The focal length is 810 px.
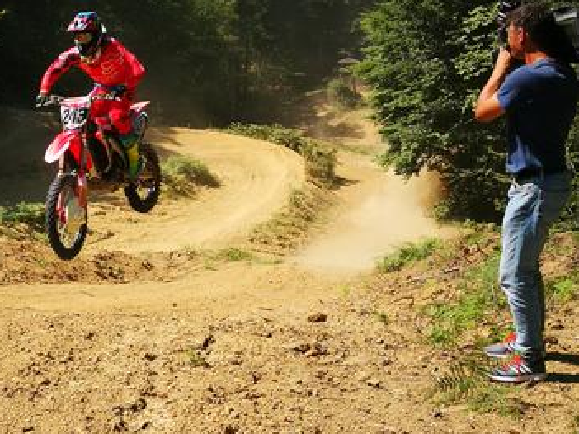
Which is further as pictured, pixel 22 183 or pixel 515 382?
pixel 22 183

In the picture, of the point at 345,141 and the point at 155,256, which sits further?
the point at 345,141

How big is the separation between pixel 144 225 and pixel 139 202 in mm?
8911

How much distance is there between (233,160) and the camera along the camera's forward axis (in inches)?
1073

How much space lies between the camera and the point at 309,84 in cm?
7670

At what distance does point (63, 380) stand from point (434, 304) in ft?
12.1

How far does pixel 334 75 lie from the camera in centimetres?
7888

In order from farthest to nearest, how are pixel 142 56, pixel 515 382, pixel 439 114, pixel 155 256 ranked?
1. pixel 142 56
2. pixel 439 114
3. pixel 155 256
4. pixel 515 382

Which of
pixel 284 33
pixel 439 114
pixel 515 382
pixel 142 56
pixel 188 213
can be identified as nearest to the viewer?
pixel 515 382

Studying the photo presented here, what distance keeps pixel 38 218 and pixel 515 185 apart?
12601 mm

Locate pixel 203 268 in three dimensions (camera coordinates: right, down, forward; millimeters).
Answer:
(-1405, 836, 13188)

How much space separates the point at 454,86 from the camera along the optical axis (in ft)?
85.3

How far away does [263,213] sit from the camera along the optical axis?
21153 millimetres

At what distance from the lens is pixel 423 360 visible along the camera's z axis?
20.7 ft

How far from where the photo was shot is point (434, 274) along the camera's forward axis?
9.12m

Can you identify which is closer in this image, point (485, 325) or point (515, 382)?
point (515, 382)

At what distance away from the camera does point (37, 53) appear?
3893 cm

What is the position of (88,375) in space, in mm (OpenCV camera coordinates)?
(-1471, 1161, 5812)

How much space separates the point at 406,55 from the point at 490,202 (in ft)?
18.9

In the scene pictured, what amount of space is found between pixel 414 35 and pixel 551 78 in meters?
22.3

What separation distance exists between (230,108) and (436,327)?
51.3 meters

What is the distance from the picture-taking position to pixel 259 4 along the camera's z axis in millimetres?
66774

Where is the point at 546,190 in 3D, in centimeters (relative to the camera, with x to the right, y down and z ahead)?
(166, -17, 552)
